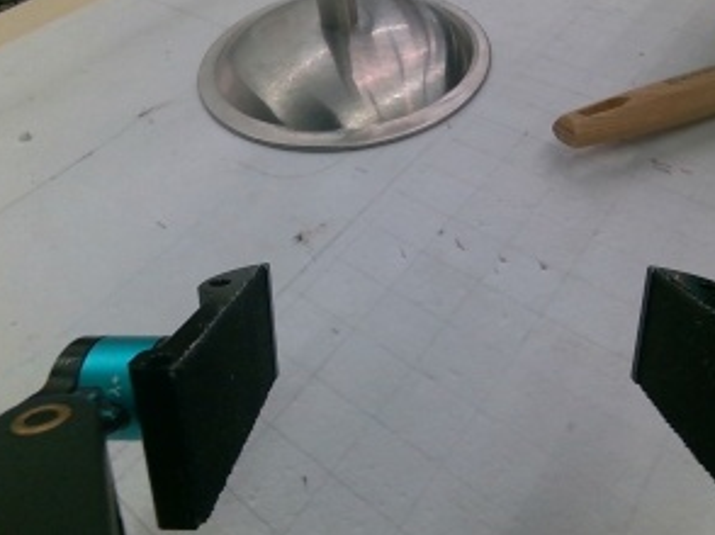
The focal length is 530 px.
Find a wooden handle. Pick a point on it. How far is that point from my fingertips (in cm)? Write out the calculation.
Where the fingertips would meet: at (452, 301), depth ~ 11.2 cm
Wooden handle: at (699, 96), depth ~ 21.5 cm
Ahead = object depth - fingertip depth = 21.5 - 11.2 = 10.3 cm
Right of the fingertips ~ 11.1 cm
Down from the fingertips ~ -7.8 cm
Distance = sqrt(ahead**2 + right**2 + down**2) = sqrt(10.3**2 + 11.1**2 + (-7.8)**2) = 17.0 cm
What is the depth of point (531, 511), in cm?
13.6
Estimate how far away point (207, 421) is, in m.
0.08
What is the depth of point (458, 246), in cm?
19.2
